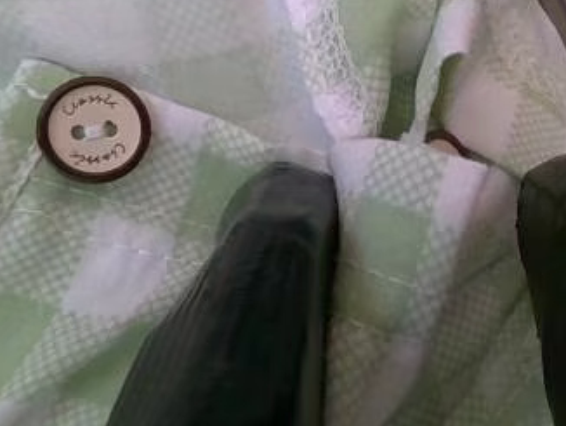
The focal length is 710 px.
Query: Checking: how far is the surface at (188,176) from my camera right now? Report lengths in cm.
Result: Looks like 9.9 centimeters.
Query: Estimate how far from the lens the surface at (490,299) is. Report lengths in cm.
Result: Depth: 8.9 centimeters.
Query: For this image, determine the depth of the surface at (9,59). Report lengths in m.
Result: 0.104 meters from the camera.
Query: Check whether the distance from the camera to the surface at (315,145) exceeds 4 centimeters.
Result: Yep
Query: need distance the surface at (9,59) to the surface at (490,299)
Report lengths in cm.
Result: Estimated: 7.5 centimeters.
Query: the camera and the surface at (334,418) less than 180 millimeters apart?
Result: Yep
